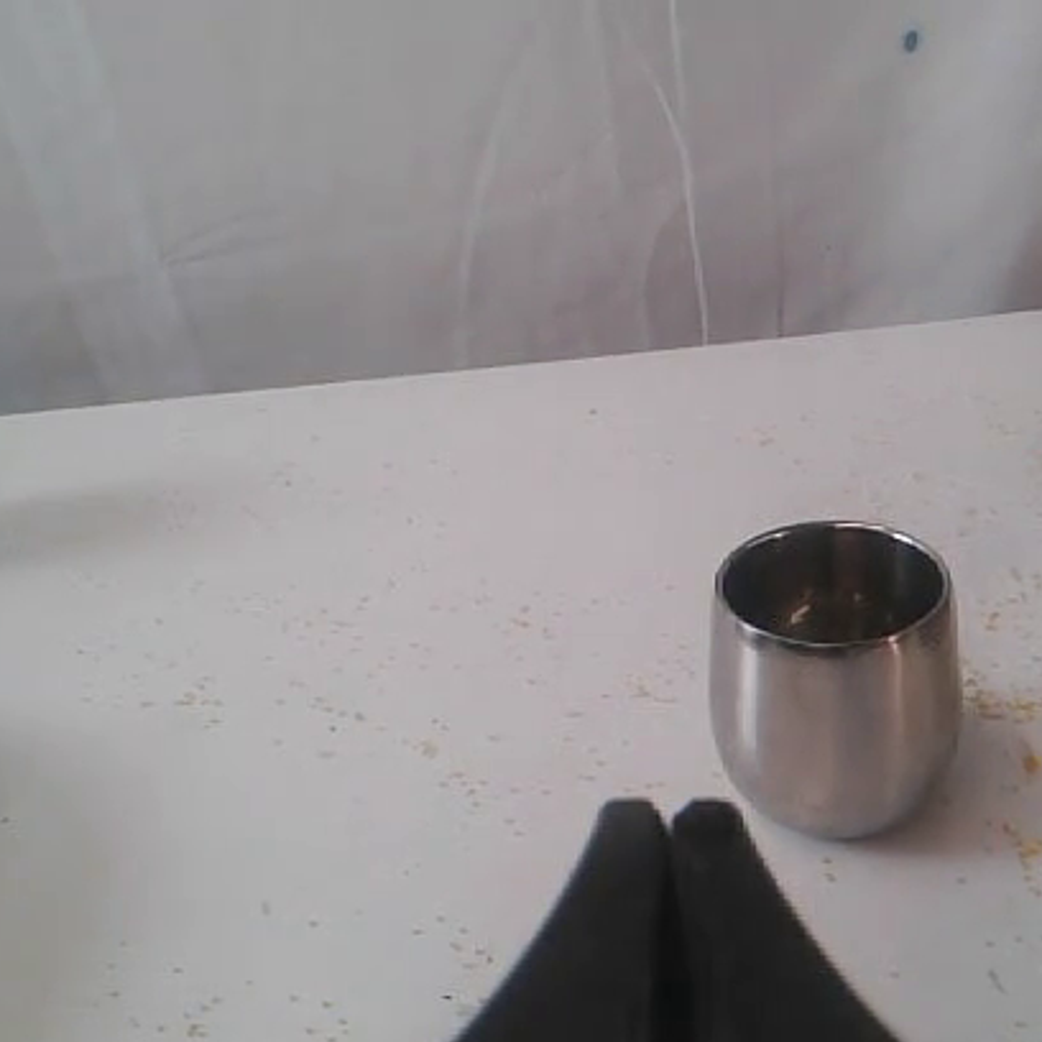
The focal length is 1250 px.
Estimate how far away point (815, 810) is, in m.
0.358
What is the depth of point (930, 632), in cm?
34.1
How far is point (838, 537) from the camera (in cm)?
38.2
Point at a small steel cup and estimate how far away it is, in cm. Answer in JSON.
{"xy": [831, 678], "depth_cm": 33.4}
